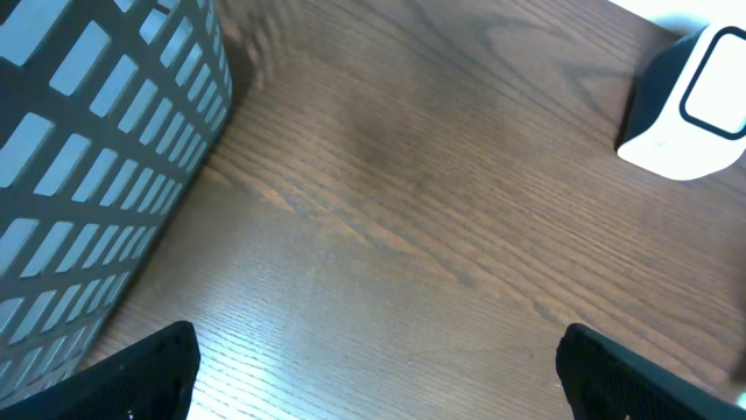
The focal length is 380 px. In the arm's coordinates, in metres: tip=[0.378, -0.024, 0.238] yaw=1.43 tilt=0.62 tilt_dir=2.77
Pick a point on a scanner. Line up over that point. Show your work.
Scanner: at (694, 111)
Spot straight below the gripper: (327, 287)
Gap right in the image ≈ 0.309 m
Gap up in the image ≈ 0.156 m
Image right, in the arm's axes = (cos(yaw), sin(yaw)) = (cos(1.43), sin(1.43)) = (0.140, 0.990)
Image up, in the arm's axes = (-sin(yaw), cos(yaw)) = (-0.990, 0.140)
Move = gap right × image right + gap up × image up = 0.309 × (0.140, 0.990) + 0.156 × (-0.990, 0.140) = (-0.111, 0.328) m
New position = tip + move = (0.378, -0.024) + (-0.111, 0.328) = (0.267, 0.304) m
Length of the move = √((-0.111)² + 0.328²) = 0.346 m
Lined up before the move (within 0.02 m)? 0.346 ≥ 0.02, so no
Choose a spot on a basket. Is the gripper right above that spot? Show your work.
Basket: at (93, 152)
Spot straight below the gripper: (327, 287)
Gap right in the image ≈ -0.106 m
Gap up in the image ≈ 0.065 m
Image right, in the arm's axes = (cos(yaw), sin(yaw)) = (cos(1.43), sin(1.43)) = (0.140, 0.990)
Image up, in the arm's axes = (-sin(yaw), cos(yaw)) = (-0.990, 0.140)
Move = gap right × image right + gap up × image up = -0.106 × (0.140, 0.990) + 0.065 × (-0.990, 0.140) = (-0.079, -0.096) m
New position = tip + move = (0.378, -0.024) + (-0.079, -0.096) = (0.299, -0.120) m
Length of the move = √((-0.079)² + (-0.096)²) = 0.124 m
Lined up (within 0.02 m)? 0.124 ≥ 0.02, so no
